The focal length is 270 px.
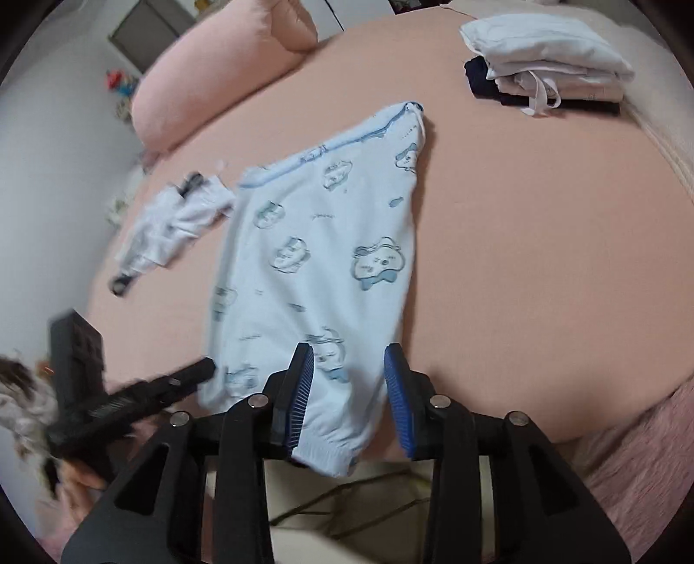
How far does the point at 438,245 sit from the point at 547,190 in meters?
0.094

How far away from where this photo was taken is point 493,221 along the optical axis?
15.0 centimetres

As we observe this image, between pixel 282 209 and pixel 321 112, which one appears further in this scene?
pixel 321 112

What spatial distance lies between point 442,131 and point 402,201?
10.1 cm

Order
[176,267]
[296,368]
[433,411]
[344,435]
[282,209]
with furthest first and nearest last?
[176,267] > [282,209] > [344,435] > [296,368] > [433,411]

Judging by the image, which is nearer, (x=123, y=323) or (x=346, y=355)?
(x=346, y=355)

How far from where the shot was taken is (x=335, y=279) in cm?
16.9

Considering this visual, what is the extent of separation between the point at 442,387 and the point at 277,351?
0.336 feet

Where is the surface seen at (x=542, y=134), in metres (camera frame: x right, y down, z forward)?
(0.166, -0.133, 0.155)

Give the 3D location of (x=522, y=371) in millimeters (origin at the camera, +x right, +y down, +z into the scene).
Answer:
(90, 42, 112)

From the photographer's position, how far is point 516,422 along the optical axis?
0.198ft

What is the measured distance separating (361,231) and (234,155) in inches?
13.30

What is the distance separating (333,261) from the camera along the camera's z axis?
17.5 cm

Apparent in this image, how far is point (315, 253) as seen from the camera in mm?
186

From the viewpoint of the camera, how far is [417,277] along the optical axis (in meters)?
0.159

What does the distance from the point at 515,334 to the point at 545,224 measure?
7.6 cm

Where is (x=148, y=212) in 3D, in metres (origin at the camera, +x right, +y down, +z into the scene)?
(-0.361, -0.141, 0.372)

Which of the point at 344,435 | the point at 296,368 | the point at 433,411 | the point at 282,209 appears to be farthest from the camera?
the point at 282,209

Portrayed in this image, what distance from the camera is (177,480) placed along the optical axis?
0.041 metres

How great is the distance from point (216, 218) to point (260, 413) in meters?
0.304

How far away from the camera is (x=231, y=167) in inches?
14.06

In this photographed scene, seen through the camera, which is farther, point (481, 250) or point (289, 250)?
point (289, 250)

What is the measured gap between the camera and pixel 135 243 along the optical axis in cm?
38.8
